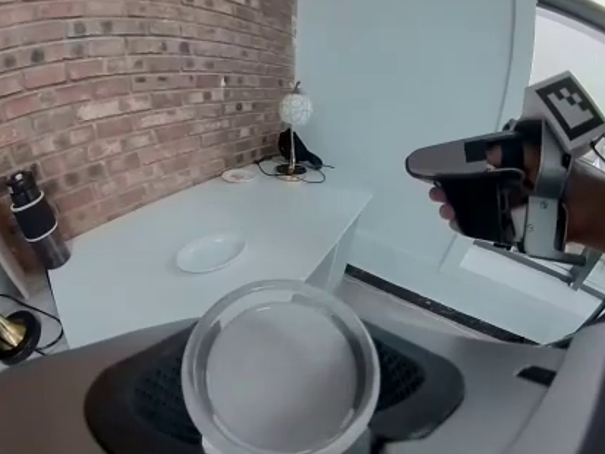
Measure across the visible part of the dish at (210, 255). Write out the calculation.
True size ≈ 17.4 cm
Edges: (176, 264), (244, 242)
Size in pixels = √((244 − 176)² + (264 − 242)²) = 71 px
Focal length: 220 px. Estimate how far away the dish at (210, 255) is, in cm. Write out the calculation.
Distance from the camera = focal length × true size ÷ size in pixels = 220 × 17.4 ÷ 71 = 53.9 cm
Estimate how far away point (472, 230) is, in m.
0.174
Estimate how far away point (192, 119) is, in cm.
75.7
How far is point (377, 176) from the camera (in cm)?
110.6
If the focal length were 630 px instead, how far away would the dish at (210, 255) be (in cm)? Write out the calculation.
Distance from the camera = focal length × true size ÷ size in pixels = 630 × 17.4 ÷ 71 = 154.4 cm
